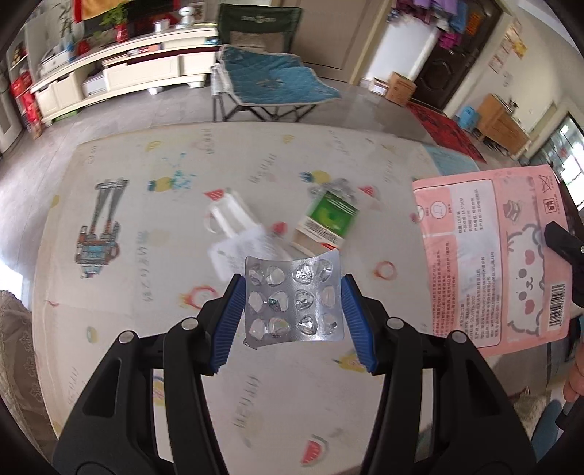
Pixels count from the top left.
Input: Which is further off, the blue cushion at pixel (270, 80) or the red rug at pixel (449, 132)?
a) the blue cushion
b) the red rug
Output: b
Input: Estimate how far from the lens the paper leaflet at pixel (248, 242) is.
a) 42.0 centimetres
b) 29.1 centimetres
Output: b
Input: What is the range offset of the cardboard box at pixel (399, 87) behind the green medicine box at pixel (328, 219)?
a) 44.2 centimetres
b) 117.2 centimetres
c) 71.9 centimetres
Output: b
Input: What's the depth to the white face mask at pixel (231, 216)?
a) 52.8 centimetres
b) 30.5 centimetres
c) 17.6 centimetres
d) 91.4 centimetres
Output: b
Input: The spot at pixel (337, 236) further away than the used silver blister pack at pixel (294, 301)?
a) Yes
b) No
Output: a
